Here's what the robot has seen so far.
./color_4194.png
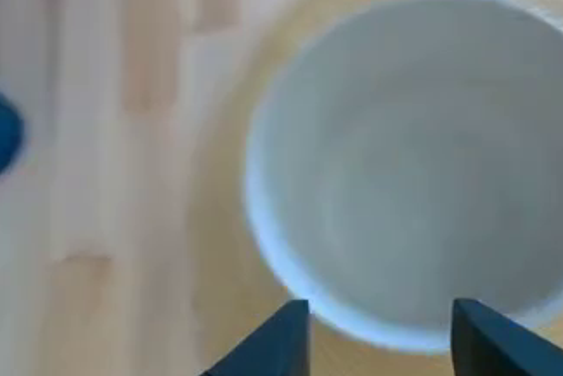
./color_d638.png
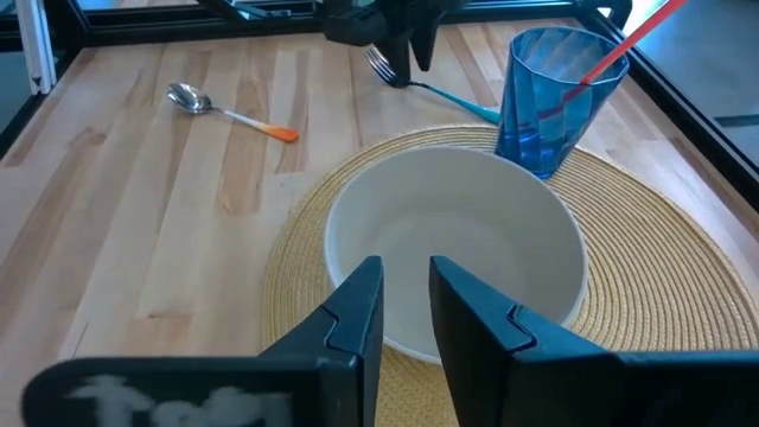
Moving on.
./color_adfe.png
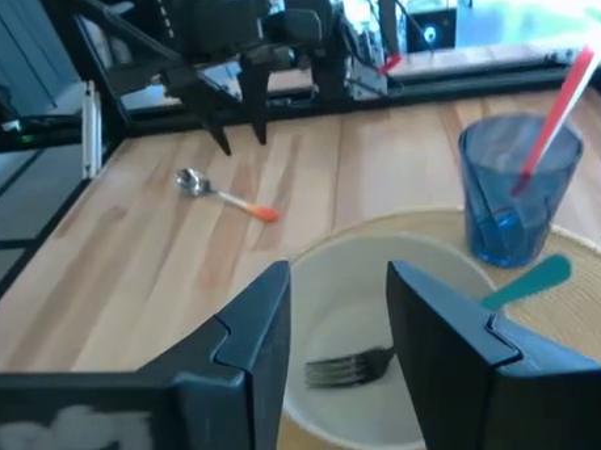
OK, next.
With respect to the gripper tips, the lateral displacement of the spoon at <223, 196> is 4.6 inches left.
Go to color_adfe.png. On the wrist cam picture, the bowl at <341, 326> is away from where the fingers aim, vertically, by 6.3 inches down.
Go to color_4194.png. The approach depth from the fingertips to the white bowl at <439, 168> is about 8.1 inches.
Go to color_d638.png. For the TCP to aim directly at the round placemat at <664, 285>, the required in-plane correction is 8.4 inches right and 4.0 inches down.
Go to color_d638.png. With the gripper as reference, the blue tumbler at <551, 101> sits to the right.
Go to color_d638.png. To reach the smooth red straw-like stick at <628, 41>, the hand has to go right.
